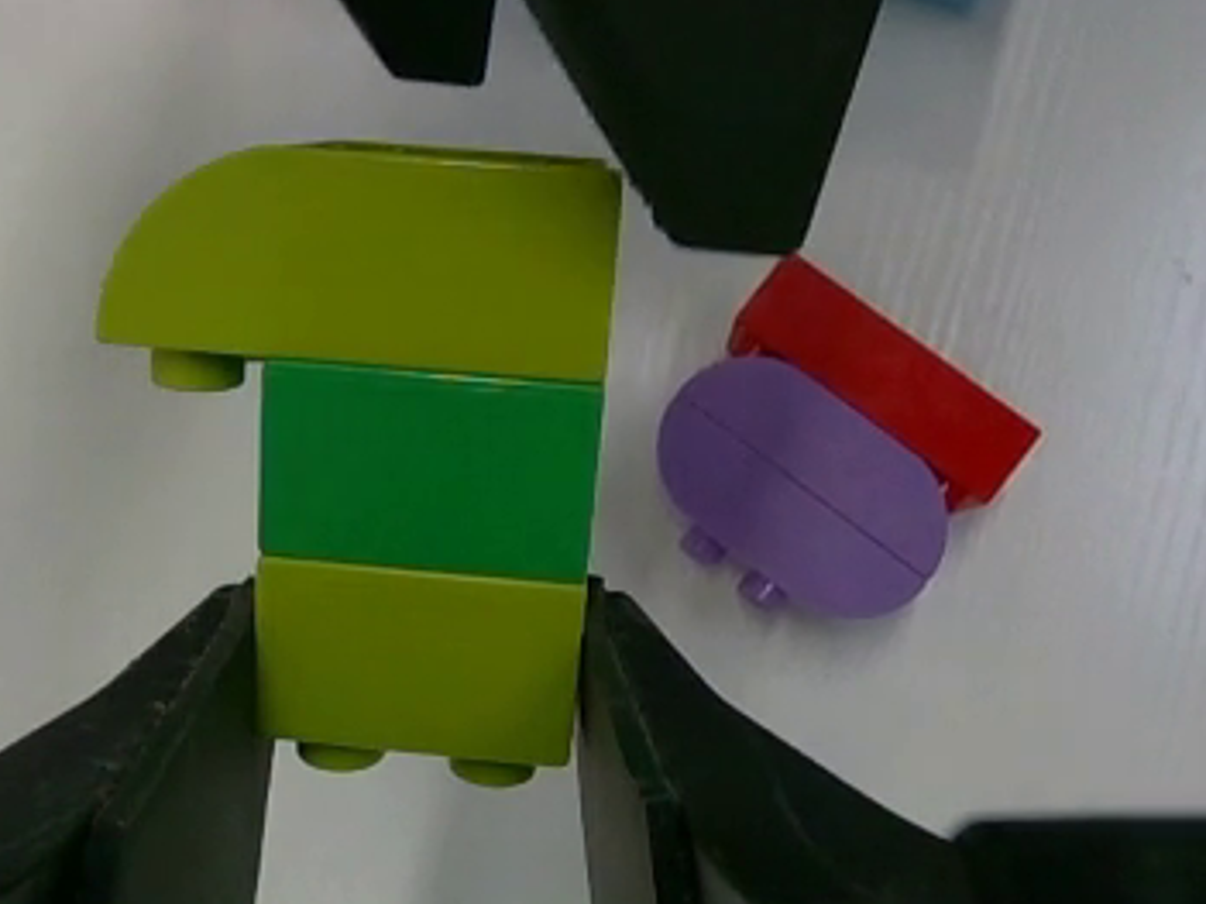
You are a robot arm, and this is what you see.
If a list named the purple lego at pixel 788,486 as the compact one and the green brick at pixel 458,472 as the bulky one, would the list contain an error? -> yes
Which way would a fan aimed from the green brick at pixel 458,472 at the purple lego at pixel 788,486 push the air, left or right as seen by the camera? -> right
If the photo is flipped horizontally, on which side of the purple lego at pixel 788,486 would the green brick at pixel 458,472 appear: right or left? -> right
